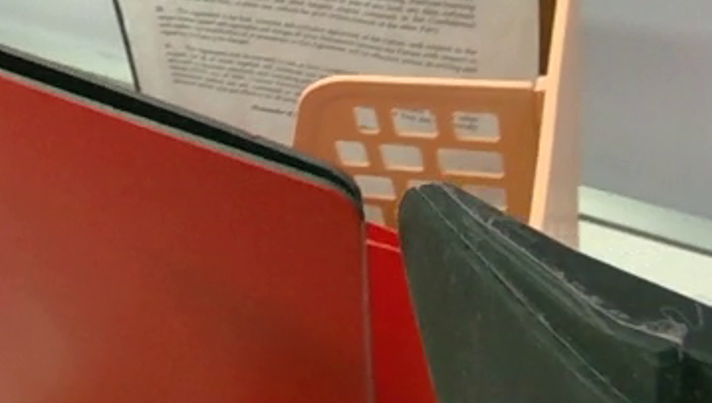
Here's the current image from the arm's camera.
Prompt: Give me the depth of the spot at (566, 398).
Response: Somewhere near 9.8 cm.

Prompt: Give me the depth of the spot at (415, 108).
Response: Somewhere near 30.9 cm.

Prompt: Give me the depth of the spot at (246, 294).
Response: Somewhere near 18.4 cm.

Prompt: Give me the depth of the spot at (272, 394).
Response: Somewhere near 21.2 cm.

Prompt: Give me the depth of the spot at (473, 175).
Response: Somewhere near 33.1 cm.

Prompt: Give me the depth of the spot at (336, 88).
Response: Somewhere near 30.8 cm.

